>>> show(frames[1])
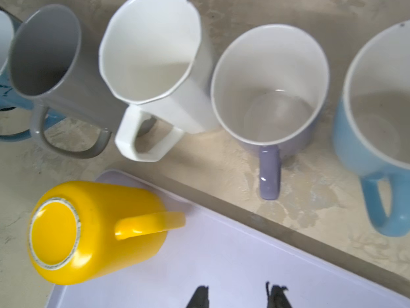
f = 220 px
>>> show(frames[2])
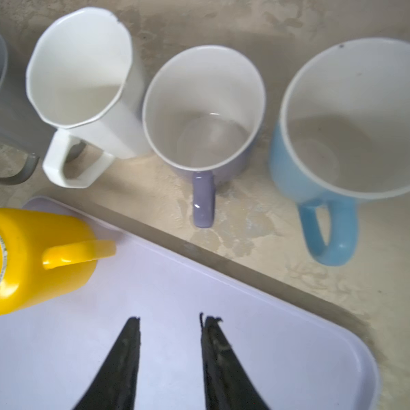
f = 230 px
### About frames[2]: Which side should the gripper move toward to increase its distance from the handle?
Right.

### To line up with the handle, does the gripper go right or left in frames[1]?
Left.

